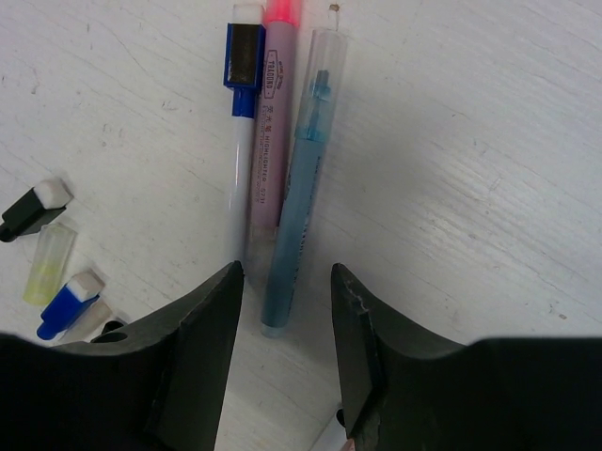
Along the line the hand is pointing, how far ahead of the fingertips does the pink highlighter at (273,136) lie (cm)? Roughly is fine. Just the number.

3

Estimate the straight-line distance from the gripper tips to the blue pen at (329,44). I need it in cm. Roughly is fine. Just the number.

9

